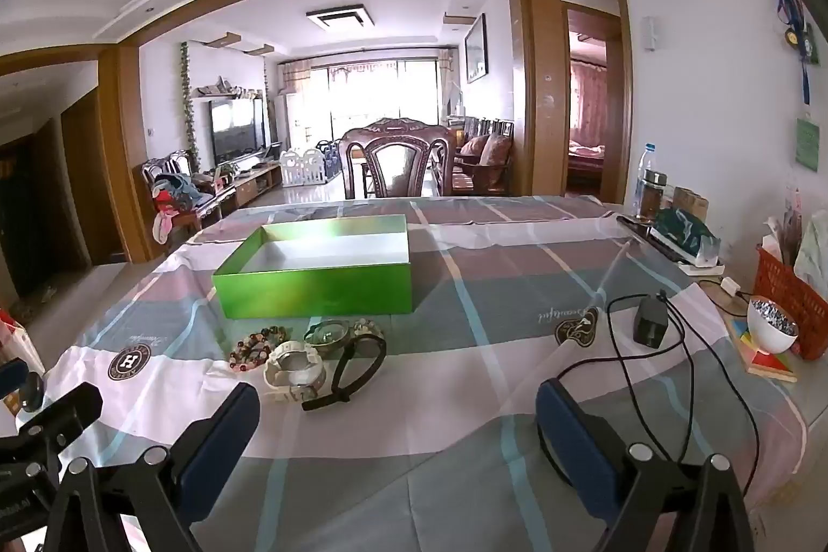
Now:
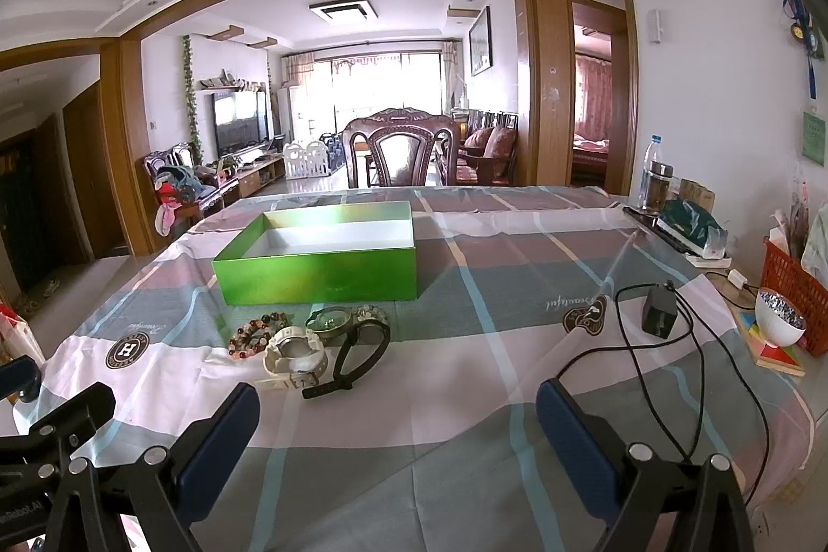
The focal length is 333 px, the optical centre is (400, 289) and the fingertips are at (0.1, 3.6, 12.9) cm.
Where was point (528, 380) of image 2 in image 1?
[519, 392]
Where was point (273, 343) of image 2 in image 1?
[273, 358]
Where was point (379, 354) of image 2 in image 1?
[376, 367]
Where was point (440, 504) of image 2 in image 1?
[435, 510]
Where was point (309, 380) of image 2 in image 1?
[309, 393]
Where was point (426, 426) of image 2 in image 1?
[421, 437]
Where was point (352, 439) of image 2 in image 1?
[350, 449]
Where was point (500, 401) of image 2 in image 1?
[492, 412]
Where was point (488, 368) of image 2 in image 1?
[482, 380]
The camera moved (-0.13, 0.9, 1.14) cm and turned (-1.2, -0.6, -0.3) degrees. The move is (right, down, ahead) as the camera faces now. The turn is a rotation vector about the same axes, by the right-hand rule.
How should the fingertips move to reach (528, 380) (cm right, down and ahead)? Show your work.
In image 1: (519, 392)
Lens distortion: small
Without the rotation = (519, 392) rotated by (1.2, 0.6, 0.3) degrees = (522, 385)
Parallax in x = 522 - 528 = -6 px, too small to triangulate
Depth by eye ≈ 28.8 cm
Right of the camera ≈ 12.0 cm
Down from the camera ≈ 8.6 cm
Offset = (right, down, depth) - fingertips = (12.0, 8.6, 28.8) - (0.1, 3.6, 12.9) = (11.9, 5.0, 15.9) cm
Between the fingers? no
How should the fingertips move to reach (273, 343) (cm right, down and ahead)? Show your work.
In image 1: (273, 358)
Lens distortion: small
Without the rotation = (273, 358) rotated by (1.2, 0.6, 0.3) degrees = (277, 350)
Parallax in y = 350 - 343 = 7 px, too small to triangulate
Depth by eye ≈ 31.9 cm
Right of the camera ≈ -12.9 cm
Down from the camera ≈ 5.6 cm
Offset = (right, down, depth) - fingertips = (-12.9, 5.6, 31.9) - (0.1, 3.6, 12.9) = (-13.0, 2.0, 19.0) cm
Between the fingers? no
